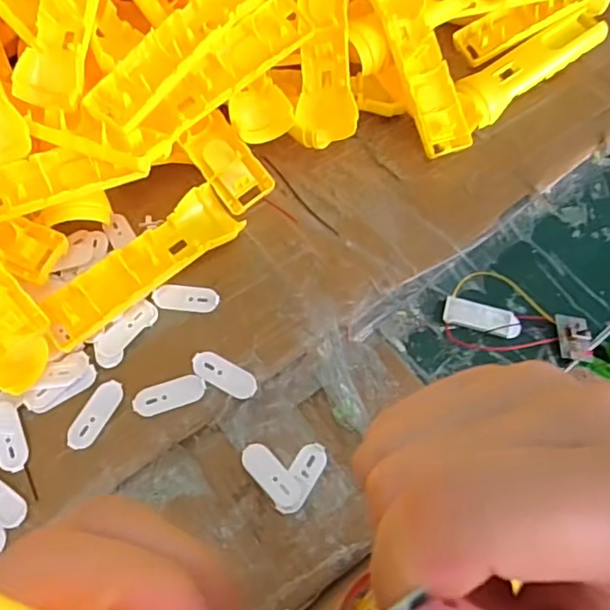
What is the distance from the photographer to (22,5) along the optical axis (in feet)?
1.441

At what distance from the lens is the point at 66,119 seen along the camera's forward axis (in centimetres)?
41.5

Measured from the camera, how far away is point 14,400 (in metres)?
0.401

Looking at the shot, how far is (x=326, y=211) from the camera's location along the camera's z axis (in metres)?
0.483

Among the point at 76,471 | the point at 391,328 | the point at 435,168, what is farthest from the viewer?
the point at 435,168

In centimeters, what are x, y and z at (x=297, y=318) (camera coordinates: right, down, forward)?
(-0.6, 1.0, 43.7)

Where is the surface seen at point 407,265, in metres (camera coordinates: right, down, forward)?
(0.083, -0.032, 0.469)

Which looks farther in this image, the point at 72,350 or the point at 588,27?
the point at 588,27

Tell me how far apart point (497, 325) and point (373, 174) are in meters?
0.168

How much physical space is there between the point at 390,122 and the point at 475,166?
8.9 centimetres

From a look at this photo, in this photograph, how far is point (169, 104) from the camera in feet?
1.444

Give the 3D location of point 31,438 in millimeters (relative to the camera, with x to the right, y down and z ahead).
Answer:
(-189, 92, 396)

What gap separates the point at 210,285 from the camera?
1.455ft

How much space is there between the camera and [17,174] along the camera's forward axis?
41.3 cm

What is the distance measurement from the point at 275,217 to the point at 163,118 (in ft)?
0.382

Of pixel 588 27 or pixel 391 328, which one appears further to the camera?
pixel 588 27

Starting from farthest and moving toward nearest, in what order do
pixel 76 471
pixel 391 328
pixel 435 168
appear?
pixel 435 168
pixel 391 328
pixel 76 471

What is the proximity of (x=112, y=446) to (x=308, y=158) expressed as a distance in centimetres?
28.8

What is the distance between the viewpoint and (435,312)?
17.99 inches

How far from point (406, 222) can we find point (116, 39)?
275 mm

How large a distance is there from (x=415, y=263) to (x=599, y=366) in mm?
609

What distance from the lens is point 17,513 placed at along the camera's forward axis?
37.3 centimetres

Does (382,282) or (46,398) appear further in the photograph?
(382,282)
